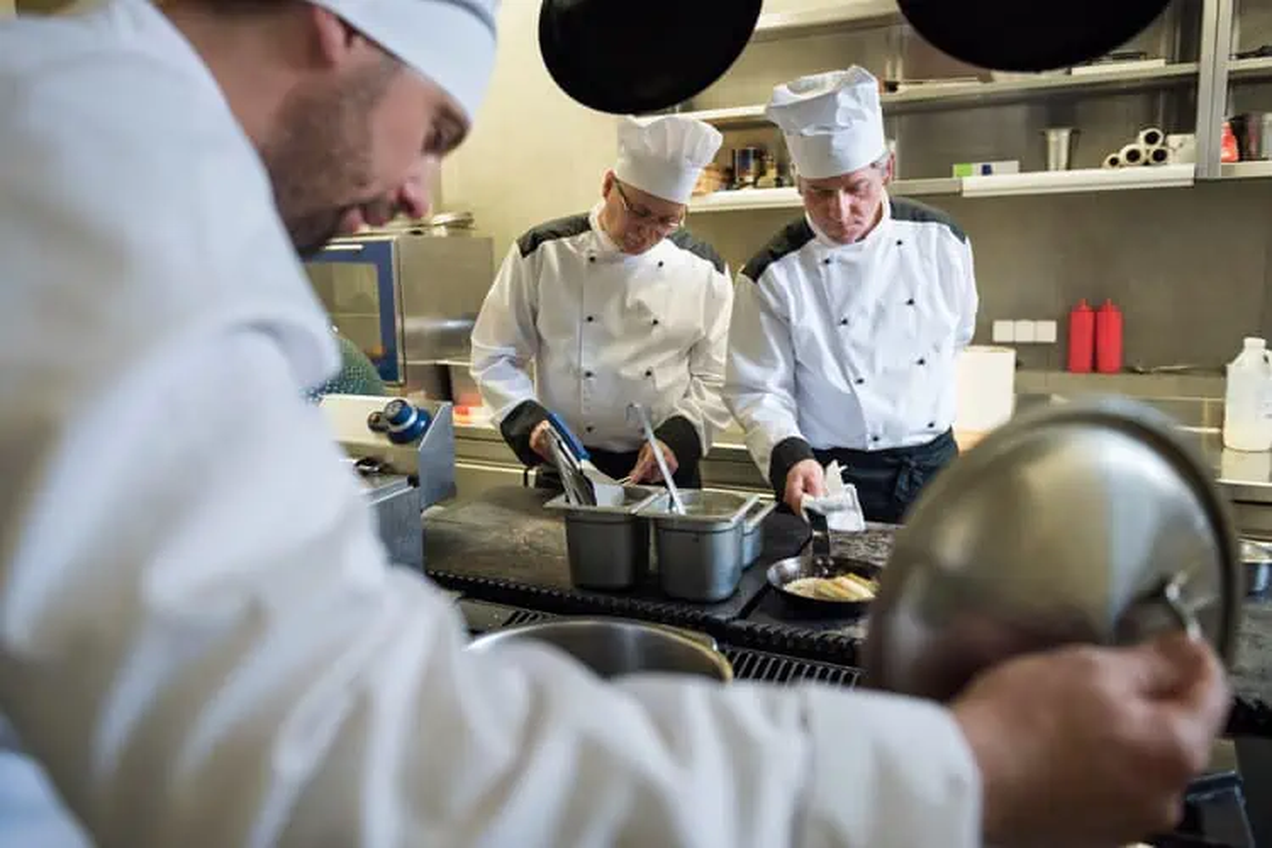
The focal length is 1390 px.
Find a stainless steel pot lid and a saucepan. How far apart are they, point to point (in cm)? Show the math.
Stainless steel pot lid: pixel (1054, 548), depth ≈ 120.7 cm
Saucepan: pixel (621, 647), depth ≈ 168.0 cm
Gap in the image plane ≈ 41.4 cm
Depth gap = 168.0 - 120.7 = 47.3 cm
Straight-line distance = sqrt(gap in the image plane^2 + depth gap^2) = sqrt(41.4^2 + 47.3^2) = 62.9 cm
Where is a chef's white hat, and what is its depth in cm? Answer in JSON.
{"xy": [831, 121], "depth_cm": 256.4}
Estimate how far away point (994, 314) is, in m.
3.77
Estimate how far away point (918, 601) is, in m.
1.23
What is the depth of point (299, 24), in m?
1.26
